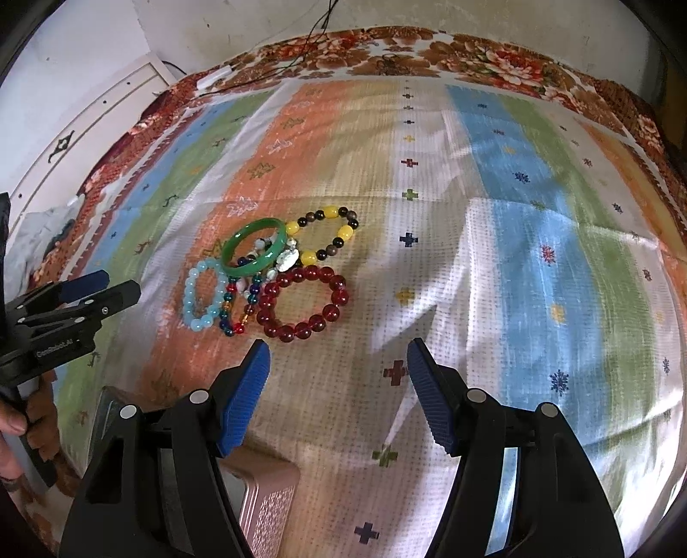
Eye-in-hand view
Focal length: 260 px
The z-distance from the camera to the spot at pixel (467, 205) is 23 cm.
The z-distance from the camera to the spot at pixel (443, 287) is 19 cm.
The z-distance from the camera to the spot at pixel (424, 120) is 33 cm.
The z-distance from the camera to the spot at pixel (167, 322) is 22 cm.
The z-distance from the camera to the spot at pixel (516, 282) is 19 cm.
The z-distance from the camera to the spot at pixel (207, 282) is 24 cm.
